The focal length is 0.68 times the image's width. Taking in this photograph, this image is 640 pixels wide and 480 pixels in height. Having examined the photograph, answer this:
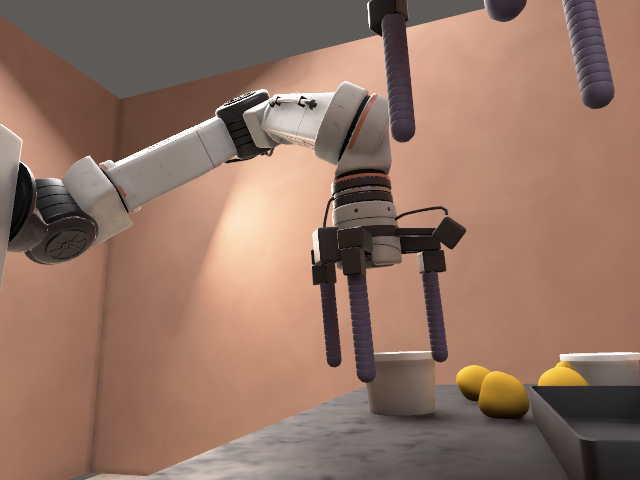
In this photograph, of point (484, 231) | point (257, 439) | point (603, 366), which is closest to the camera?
point (257, 439)

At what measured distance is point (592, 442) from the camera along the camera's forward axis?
21.0 centimetres

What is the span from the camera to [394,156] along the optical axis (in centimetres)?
255.4

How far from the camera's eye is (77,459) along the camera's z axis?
266.7cm

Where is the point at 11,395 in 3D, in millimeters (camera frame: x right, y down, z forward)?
(-1633, 823, 2329)

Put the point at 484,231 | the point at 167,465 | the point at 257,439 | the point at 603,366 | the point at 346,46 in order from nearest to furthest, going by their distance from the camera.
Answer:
1. the point at 257,439
2. the point at 603,366
3. the point at 484,231
4. the point at 167,465
5. the point at 346,46

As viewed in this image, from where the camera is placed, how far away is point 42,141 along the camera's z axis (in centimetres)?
267.2

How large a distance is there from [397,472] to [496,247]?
2.15 m

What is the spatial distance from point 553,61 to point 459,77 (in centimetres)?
48.6

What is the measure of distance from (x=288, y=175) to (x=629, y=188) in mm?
1813

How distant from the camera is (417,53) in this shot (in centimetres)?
265.0

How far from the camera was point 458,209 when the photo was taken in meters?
2.37

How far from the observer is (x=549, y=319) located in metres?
2.12

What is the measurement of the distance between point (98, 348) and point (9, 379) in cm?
60.6

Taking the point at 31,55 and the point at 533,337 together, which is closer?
the point at 533,337

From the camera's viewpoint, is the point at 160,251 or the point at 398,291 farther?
the point at 160,251

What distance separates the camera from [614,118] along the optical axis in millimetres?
2224

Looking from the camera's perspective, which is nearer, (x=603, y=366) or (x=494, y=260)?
(x=603, y=366)

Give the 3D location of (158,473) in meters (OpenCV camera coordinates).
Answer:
(-0.118, 0.170, 0.321)

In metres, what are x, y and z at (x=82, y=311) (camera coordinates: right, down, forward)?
(-1.521, 0.458, 2.817)

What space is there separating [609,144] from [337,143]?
229.9 centimetres

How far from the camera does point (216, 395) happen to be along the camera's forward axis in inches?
101.67

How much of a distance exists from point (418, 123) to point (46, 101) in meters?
2.28
